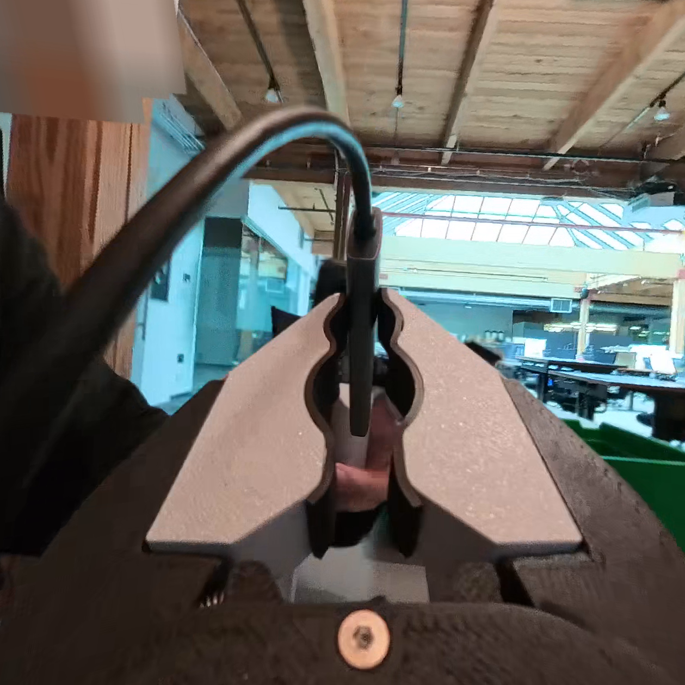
Let me check the distance from pixel x=463, y=532 to the hub at x=361, y=349. Roughly is fine. Spell it out.
eight centimetres

If I'm looking through this camera, how far away is the hub at x=361, y=349? Roughly is fine. Spell it out.
fourteen centimetres

What's the distance from my viewpoint to pixel x=574, y=454? Roughly is fine. Spell it out.
eight centimetres

which is nearer, pixel x=228, y=561 or pixel x=254, y=102
pixel x=228, y=561

how far away is pixel x=190, y=679 from the camera in this shot
Roughly is fine. Spell it out.
five centimetres

Is pixel x=463, y=532 more distant from the camera than 2.9 centimetres?
yes

In this picture, how far from the camera is pixel x=275, y=504? Roughly is fine. Spell it out.
seven centimetres

How much distance lies between pixel x=574, y=454 and pixel x=228, y=561, point to point? Roughly is fine. Spell it out.
six centimetres

